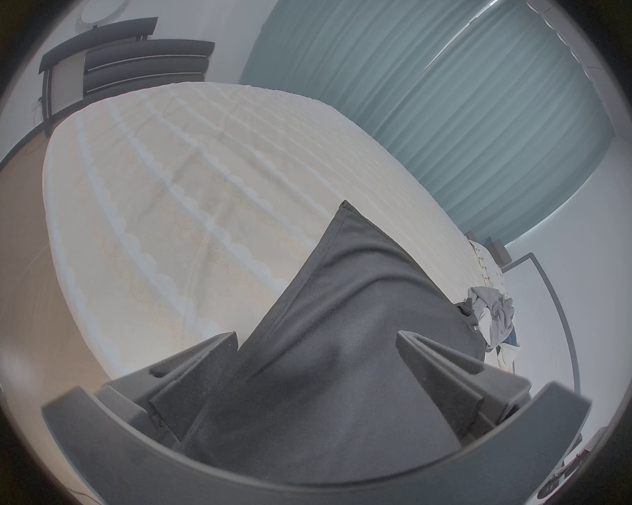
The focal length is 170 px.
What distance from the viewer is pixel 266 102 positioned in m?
0.449

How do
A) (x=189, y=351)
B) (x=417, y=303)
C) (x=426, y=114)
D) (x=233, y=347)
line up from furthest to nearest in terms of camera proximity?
(x=426, y=114)
(x=417, y=303)
(x=233, y=347)
(x=189, y=351)

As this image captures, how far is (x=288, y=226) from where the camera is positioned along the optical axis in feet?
0.736

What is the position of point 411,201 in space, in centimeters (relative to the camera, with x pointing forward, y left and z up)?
(61.5, -38.8, 20.6)

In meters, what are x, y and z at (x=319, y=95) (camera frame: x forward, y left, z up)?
(1.195, -0.046, 1.419)

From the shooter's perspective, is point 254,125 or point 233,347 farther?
point 254,125

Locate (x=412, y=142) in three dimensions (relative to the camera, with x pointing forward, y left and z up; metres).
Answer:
(1.132, -0.801, 0.906)

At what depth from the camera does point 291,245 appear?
0.211m

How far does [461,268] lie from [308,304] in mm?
767

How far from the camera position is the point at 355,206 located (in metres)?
0.344

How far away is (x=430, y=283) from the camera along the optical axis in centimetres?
34.7

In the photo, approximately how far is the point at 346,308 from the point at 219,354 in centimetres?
15.1

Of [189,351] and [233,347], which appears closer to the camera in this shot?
[189,351]

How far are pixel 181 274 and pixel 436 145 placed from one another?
1685 millimetres

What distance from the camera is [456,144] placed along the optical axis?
965 millimetres

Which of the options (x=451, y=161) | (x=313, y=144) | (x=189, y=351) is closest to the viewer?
(x=189, y=351)

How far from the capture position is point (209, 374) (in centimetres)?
6.2

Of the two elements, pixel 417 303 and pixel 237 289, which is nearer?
pixel 237 289

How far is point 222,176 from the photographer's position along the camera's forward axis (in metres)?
0.208

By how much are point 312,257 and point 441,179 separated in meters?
1.586

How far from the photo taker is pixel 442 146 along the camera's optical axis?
103.4 centimetres

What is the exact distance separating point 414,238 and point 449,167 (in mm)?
1265

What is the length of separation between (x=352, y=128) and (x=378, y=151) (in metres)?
0.215
